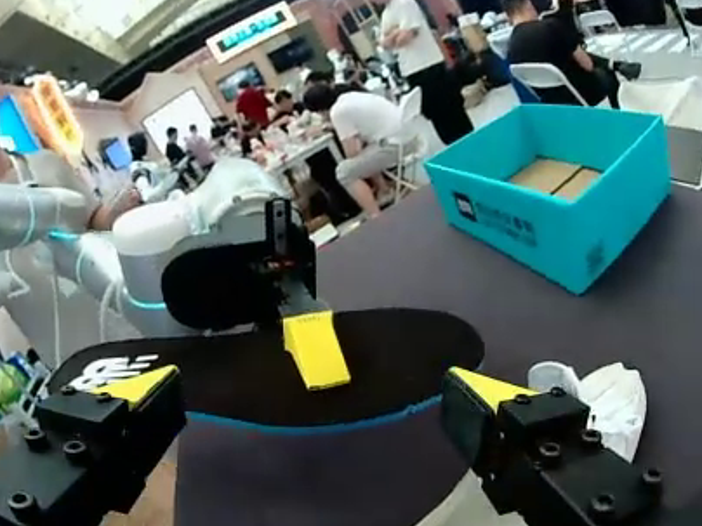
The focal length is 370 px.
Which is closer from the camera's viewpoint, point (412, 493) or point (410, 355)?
point (410, 355)

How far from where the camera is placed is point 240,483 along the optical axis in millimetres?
421

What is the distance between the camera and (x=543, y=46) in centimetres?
153.6

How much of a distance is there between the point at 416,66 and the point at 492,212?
2.439 metres

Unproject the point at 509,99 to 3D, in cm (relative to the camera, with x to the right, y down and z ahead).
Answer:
(189.0, -184.3, 365.9)

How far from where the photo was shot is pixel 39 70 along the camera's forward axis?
3656mm

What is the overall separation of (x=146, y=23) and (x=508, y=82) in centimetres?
591.0

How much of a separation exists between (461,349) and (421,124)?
2.386 meters

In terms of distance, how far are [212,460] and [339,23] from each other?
6.782 m

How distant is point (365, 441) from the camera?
0.412 metres

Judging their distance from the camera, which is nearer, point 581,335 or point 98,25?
point 581,335

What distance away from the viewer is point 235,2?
518.7 cm

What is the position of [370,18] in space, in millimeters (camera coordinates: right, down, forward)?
(447, -4188, 5280)

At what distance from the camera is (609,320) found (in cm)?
36.9

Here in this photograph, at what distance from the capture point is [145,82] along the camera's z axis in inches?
219.40

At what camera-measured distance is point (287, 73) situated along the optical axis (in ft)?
19.175

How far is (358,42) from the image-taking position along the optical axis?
5.562 metres

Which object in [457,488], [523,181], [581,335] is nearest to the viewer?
[457,488]

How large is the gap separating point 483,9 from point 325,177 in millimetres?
4528

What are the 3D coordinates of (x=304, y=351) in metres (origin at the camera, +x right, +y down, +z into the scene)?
(-0.022, 0.044, 0.175)

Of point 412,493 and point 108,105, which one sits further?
point 108,105

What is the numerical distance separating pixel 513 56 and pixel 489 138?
1560 mm

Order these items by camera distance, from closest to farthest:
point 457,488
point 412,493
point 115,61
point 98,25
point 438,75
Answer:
1. point 457,488
2. point 412,493
3. point 438,75
4. point 98,25
5. point 115,61
